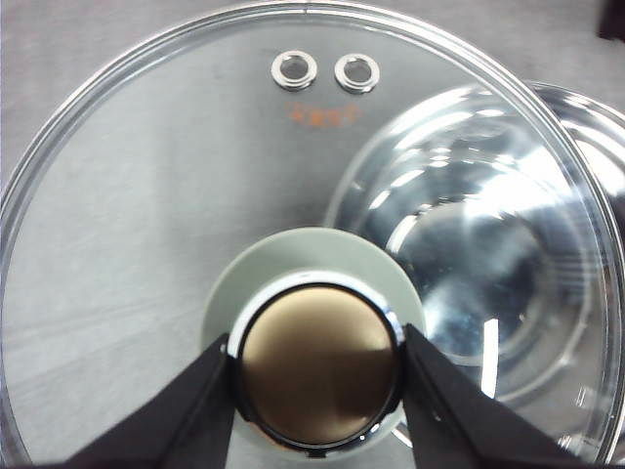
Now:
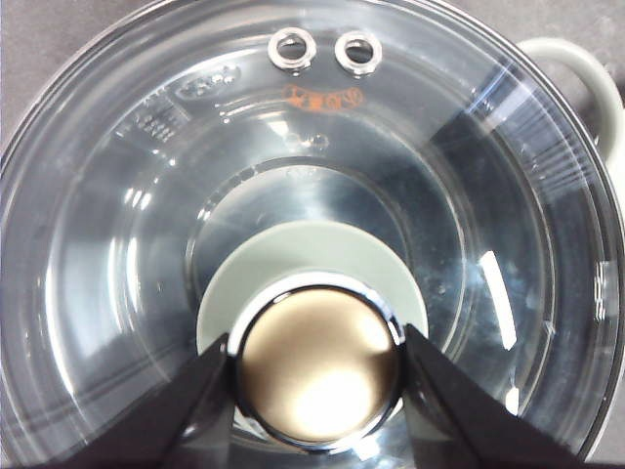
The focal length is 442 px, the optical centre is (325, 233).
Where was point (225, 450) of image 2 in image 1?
on the gripper
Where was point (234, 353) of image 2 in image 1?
moved
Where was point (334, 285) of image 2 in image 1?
moved
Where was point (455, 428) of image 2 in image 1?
on the gripper
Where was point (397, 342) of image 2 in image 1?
moved
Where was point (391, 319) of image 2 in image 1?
moved
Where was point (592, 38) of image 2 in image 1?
out of view
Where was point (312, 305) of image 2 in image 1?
moved
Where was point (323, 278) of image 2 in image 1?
moved
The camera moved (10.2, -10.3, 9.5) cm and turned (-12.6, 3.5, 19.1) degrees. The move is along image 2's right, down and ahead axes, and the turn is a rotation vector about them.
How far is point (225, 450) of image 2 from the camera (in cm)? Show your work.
Match in image 1: it moves with the camera, so can't triangulate
Depth ≈ 11.2 cm
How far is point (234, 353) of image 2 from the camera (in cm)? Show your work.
Match in image 1: it moved, so can't triangulate
Depth ≈ 11.2 cm
